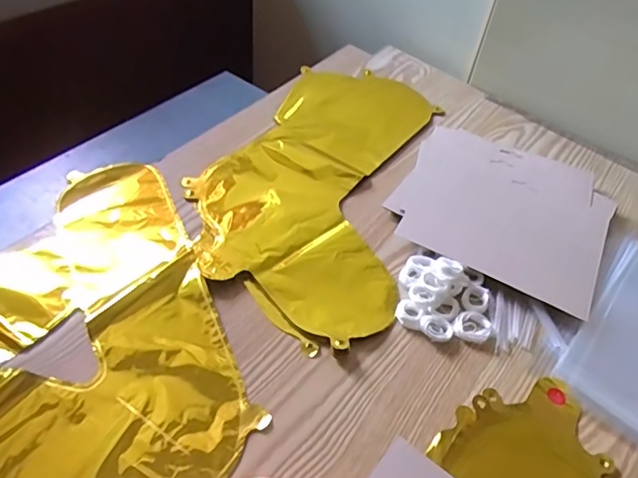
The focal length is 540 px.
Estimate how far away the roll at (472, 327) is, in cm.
47.6
